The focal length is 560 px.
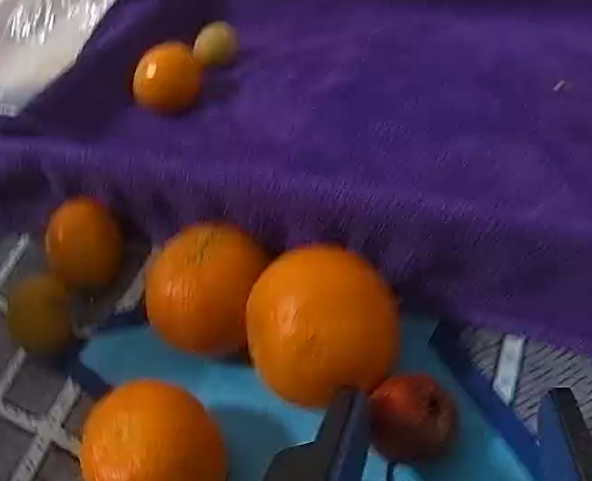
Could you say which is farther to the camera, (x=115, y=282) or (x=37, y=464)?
(x=115, y=282)

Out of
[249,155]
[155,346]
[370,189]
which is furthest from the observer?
[249,155]

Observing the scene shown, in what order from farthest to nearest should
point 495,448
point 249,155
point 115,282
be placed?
point 249,155
point 115,282
point 495,448

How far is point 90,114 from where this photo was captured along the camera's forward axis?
0.267 metres

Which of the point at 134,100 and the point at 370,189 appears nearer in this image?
the point at 370,189

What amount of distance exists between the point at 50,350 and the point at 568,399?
0.160 metres

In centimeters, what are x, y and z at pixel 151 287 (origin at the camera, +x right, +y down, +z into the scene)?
(-4.4, 1.3, 16.3)

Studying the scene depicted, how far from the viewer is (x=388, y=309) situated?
0.133 meters

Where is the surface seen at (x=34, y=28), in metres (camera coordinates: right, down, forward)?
(-0.211, -0.157, 0.376)

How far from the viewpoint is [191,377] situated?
0.543ft

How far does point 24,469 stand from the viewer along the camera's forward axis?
15.0 cm

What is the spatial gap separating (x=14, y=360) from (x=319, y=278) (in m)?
0.131

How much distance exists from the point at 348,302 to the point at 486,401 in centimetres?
4.7

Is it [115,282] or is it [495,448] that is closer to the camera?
[495,448]

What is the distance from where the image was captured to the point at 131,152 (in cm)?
18.9

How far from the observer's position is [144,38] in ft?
0.973

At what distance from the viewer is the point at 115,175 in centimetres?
18.9

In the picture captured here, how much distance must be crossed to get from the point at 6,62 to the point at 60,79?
6.59 inches

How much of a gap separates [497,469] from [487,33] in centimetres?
22.3

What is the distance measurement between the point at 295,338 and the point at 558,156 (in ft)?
0.405

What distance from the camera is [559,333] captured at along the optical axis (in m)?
0.137

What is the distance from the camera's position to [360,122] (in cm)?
22.6

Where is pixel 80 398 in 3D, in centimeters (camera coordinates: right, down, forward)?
(-7.2, 4.8, 16.6)
